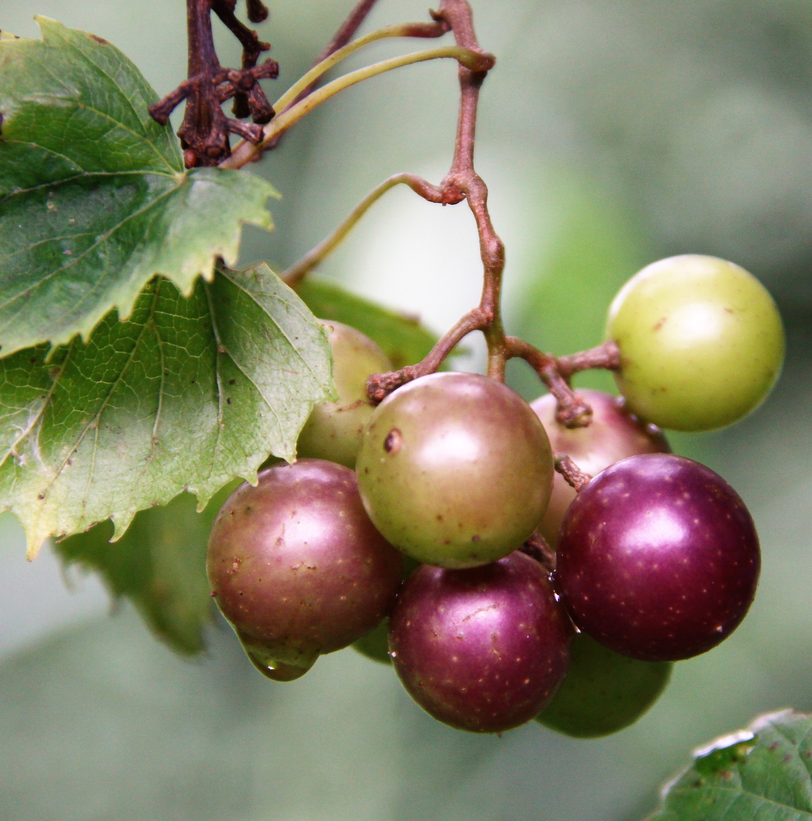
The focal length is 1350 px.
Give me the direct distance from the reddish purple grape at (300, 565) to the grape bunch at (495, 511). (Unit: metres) 0.021 m
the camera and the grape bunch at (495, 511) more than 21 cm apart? No
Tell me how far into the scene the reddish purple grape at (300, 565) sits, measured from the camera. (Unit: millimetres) 135 mm
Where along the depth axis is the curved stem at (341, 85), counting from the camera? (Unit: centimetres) 14.8 cm
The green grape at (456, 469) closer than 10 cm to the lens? No
